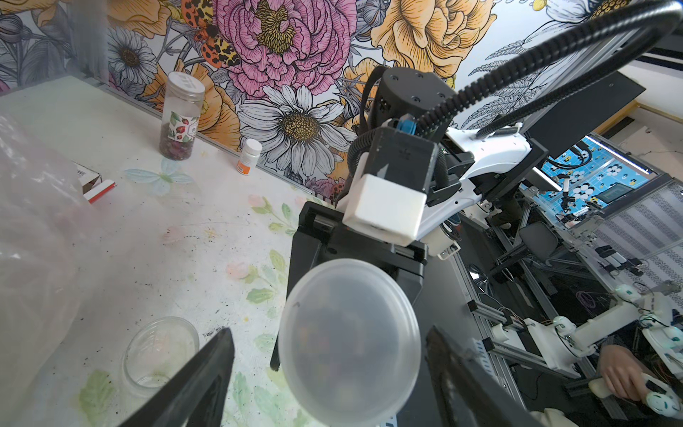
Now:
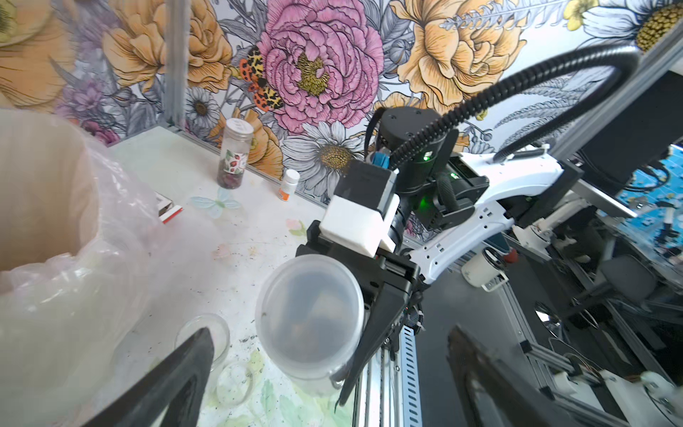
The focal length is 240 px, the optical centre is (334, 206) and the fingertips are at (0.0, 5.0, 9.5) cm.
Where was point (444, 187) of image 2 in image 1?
[441, 163]
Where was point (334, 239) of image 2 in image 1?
[360, 228]
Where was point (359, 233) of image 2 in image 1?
[406, 222]
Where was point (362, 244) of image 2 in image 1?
[408, 235]
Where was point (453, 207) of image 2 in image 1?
[443, 183]
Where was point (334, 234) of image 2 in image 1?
[371, 223]
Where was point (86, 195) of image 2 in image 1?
out of view
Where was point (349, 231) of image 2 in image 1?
[393, 220]
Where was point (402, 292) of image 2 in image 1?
[417, 276]
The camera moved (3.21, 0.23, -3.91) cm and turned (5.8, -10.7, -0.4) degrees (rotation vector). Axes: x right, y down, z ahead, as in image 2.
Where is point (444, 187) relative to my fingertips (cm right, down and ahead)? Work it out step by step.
Match in image 1: (441, 163)
Lens distortion: small
Corrected for the turn = (441, 163) rotated by (-5.8, 10.7, 0.4) degrees = (499, 185)
Shift in x = 499 − 444 = 55 px
Pixels from centre = 499 − 334 = 165 px
Depth = (focal length × move right − pixels from centre × move ahead) / shift = (240 × 3.21 − 165 × (-3.91)) / 55 = (770.4 − (-645.15)) / 55 = 1415.55 / 55 = 25.7 cm
Right of the camera = (x − centre x) × depth / focal length = (444 − 334) × 25.7 / 240 = 11.8 cm
Down from the camera = (y − centre y) × depth / focal length = (187 − 206) × 25.7 / 240 = -2.0 cm
From the fingertips = (right, down, depth) − fingertips = (11.8, -2.0, 25.7) − (0.0, 5.0, 9.5) = (11.8, -7.0, 16.2) cm
Would closing now pinch that exact spot? no
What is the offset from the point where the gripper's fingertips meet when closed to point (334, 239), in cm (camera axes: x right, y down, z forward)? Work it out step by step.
Match in image 1: (360, 228)
Lens distortion: small
Corrected for the turn = (360, 228) rotated by (-5.8, 10.7, 0.4) degrees = (407, 255)
Shift in x = 407 − 334 = 73 px
Pixels from centre = 407 − 334 = 73 px
Depth = (focal length × move right − pixels from centre × move ahead) / shift = (240 × 3.21 − 73 × (-3.91)) / 73 = (770.4 − (-285.43)) / 73 = 1055.83 / 73 = 14.5 cm
Right of the camera ≈ 0.0 cm
Down from the camera ≈ 1.8 cm
From the fingertips = (right, down, depth) − fingertips = (0.0, 1.8, 14.5) − (0.0, 5.0, 9.5) = (0.0, -3.2, 5.0) cm
Would closing now pinch that exact spot? no
